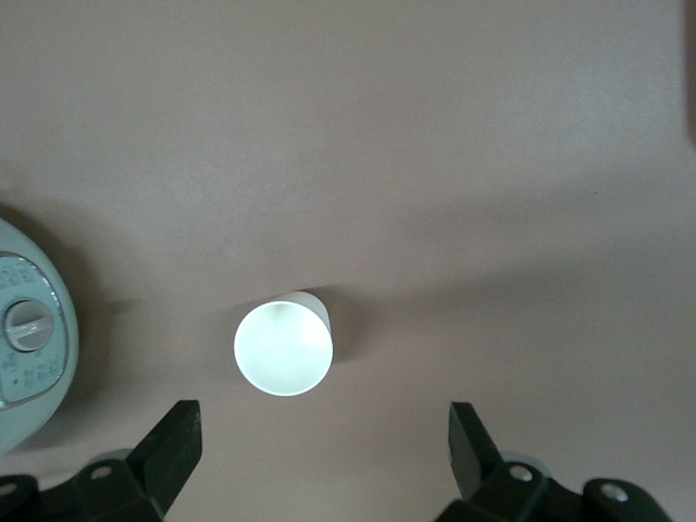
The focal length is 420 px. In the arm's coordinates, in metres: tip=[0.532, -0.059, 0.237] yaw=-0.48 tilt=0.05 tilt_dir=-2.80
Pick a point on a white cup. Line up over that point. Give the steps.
White cup: pixel (284, 347)
Going straight down, the gripper lands at: (348, 299)
Gap right in the image ≈ -0.063 m
Gap up in the image ≈ -0.045 m
Image right, in the arm's axes = (cos(yaw), sin(yaw)) = (cos(-0.48), sin(-0.48)) = (0.887, -0.462)
Image up, in the arm's axes = (-sin(yaw), cos(yaw)) = (0.462, 0.887)
Move = gap right · image right + gap up · image up = -0.063 · (0.887, -0.462) + (-0.045) · (0.462, 0.887) = (-0.077, -0.011) m
Goal = tip + move = (0.532, -0.059) + (-0.077, -0.011) = (0.455, -0.070) m
Length of the move = √((-0.077)² + (-0.011)²) = 0.078 m
Lined up to begin with (within 0.02 m)? 0.078 ≥ 0.02, so no
